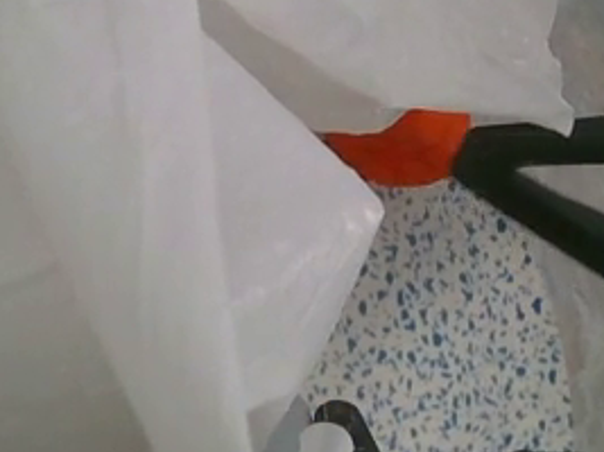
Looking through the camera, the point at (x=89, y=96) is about 8.8 centimetres away.
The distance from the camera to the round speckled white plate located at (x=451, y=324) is 43.3 centimetres.
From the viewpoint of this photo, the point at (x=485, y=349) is 44.6 centimetres away.
